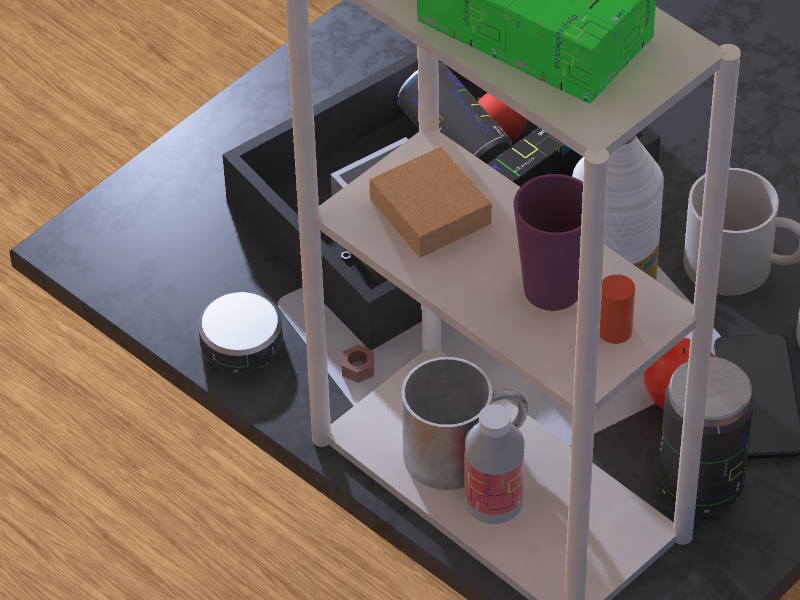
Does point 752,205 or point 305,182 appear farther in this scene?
point 752,205

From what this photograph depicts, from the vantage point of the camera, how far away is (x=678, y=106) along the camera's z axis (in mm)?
3210

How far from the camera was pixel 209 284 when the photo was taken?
305.0 centimetres

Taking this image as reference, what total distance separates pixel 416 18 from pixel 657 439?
69.5 cm

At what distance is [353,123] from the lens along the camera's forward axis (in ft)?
10.349

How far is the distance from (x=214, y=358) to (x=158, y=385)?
3.331ft

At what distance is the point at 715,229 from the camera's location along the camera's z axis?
2480mm

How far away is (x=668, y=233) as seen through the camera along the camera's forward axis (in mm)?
3086

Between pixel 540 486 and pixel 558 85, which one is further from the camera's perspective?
pixel 540 486

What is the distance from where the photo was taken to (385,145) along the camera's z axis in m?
3.173

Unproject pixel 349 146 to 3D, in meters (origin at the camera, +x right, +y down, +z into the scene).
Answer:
(-0.055, -0.167, 3.173)

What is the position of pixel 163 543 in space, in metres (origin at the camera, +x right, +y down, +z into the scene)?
(-0.307, 0.316, 3.791)

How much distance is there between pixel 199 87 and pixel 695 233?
1500mm

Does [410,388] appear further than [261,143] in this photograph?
No

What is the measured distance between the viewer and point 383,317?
2962mm

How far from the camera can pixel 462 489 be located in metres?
2.853

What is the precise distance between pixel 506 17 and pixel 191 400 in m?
1.732

